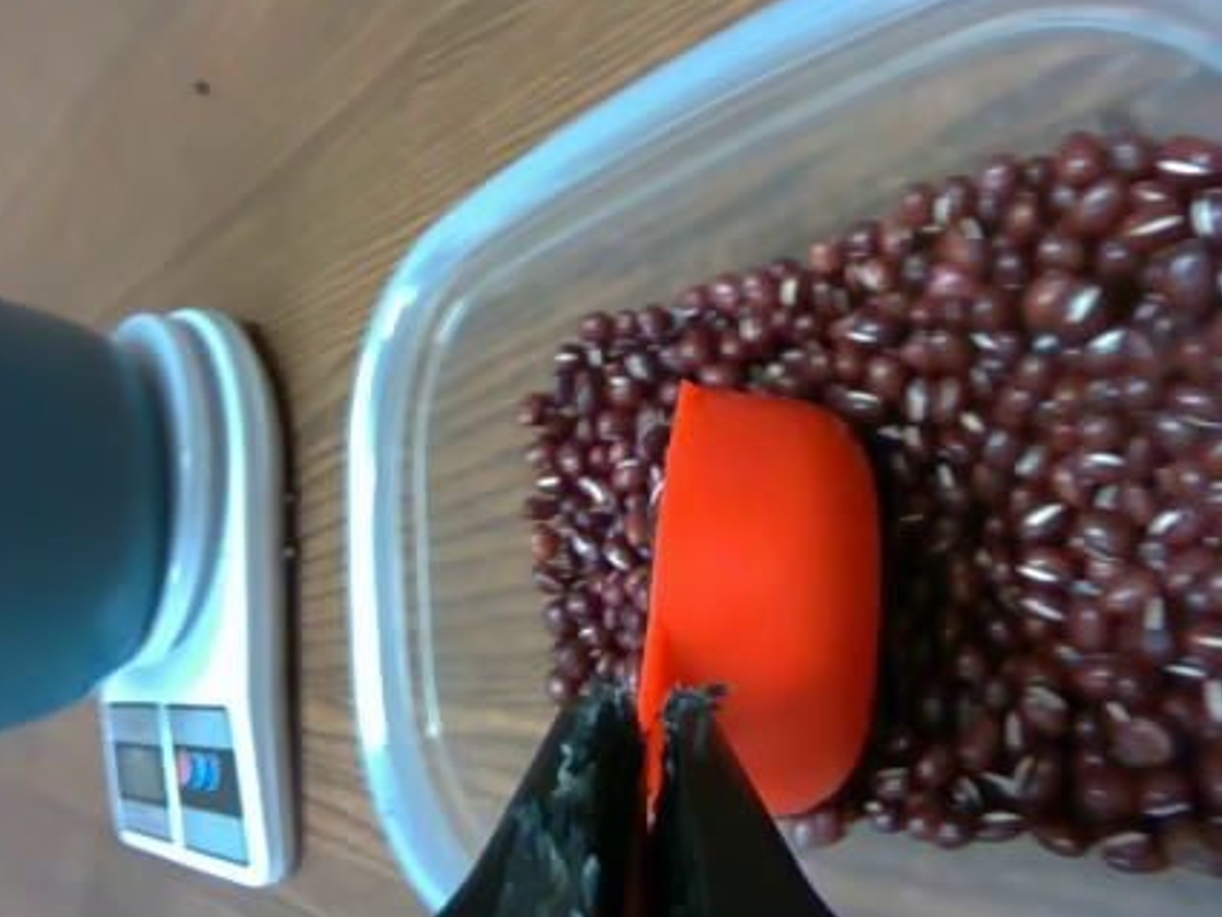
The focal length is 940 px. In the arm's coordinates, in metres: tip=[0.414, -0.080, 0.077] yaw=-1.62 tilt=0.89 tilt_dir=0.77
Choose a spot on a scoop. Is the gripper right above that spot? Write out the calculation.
Scoop: pixel (763, 630)
Spot straight below the gripper: (812, 711)
Offset right in the picture: about -0.003 m
Offset up in the picture: about 0.010 m
Picture right, in the arm's axes = (cos(yaw), sin(yaw)) = (cos(-1.62), sin(-1.62)) = (-0.049, -0.999)
Picture up, in the arm's axes = (-sin(yaw), cos(yaw)) = (0.999, -0.049)
Move = offset right * picture right + offset up * picture up = -0.003 * (-0.049, -0.999) + 0.010 * (0.999, -0.049) = (0.010, 0.003) m
New position = tip + move = (0.414, -0.080) + (0.010, 0.003) = (0.424, -0.077) m
Distance to move = sqrt(0.010^2 + 0.003^2) = 0.010 m
Lined up (within 0.02 m)? 0.010 < 0.02, so yes
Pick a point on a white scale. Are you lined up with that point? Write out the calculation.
White scale: pixel (194, 699)
Spot straight below the gripper: (812, 711)
Offset right in the picture: about -0.303 m
Offset up in the picture: about -0.042 m
Picture right, in the arm's axes = (cos(yaw), sin(yaw)) = (cos(-1.62), sin(-1.62)) = (-0.049, -0.999)
Picture up, in the arm's axes = (-sin(yaw), cos(yaw)) = (0.999, -0.049)
Move = offset right * picture right + offset up * picture up = -0.303 * (-0.049, -0.999) + (-0.042) * (0.999, -0.049) = (-0.027, 0.305) m
New position = tip + move = (0.414, -0.080) + (-0.027, 0.305) = (0.387, 0.225) m
Distance to move = sqrt((-0.027)^2 + 0.305^2) = 0.306 m
Lined up (within 0.02 m)? 0.306 >= 0.02, so no
